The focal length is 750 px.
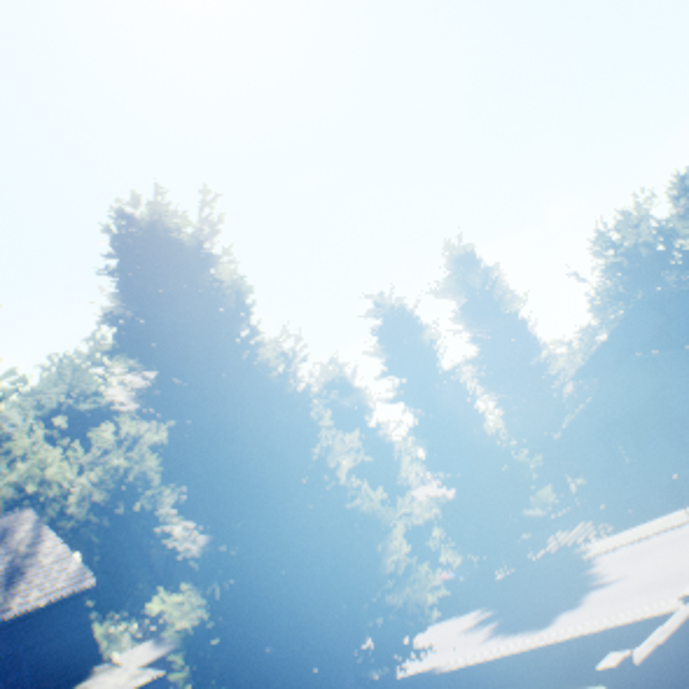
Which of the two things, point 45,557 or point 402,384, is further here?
point 402,384

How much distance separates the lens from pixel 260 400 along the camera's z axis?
63.6 ft

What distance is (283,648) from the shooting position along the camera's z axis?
57.6 ft

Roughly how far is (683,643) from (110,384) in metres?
56.6

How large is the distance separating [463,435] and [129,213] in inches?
837

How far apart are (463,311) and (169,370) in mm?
47371

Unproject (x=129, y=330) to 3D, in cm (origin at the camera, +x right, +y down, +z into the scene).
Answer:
(-549, -46, 2056)

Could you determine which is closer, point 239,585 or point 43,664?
point 239,585

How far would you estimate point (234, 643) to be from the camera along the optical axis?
18821 mm

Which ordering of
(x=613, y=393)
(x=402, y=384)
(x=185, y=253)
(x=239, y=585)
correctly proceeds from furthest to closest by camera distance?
(x=402, y=384)
(x=613, y=393)
(x=185, y=253)
(x=239, y=585)

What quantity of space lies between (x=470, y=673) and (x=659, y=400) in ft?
70.8

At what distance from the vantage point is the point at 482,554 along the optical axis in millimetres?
37942

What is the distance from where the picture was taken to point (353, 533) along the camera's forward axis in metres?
19.3

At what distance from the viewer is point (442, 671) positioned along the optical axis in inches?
699

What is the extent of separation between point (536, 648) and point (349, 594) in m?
4.73

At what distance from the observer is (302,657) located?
18.2m

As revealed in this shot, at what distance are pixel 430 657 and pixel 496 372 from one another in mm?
40812

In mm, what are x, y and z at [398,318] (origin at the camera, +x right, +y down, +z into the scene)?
(3020, -1443, 39137)

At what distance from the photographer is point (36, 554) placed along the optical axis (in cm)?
2898

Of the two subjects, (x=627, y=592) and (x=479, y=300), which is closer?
(x=627, y=592)

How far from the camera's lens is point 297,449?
20878mm

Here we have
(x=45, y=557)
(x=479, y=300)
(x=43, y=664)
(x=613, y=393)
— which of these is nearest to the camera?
(x=43, y=664)

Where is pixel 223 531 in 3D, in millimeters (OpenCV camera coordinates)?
(-2960, 4719, 20233)
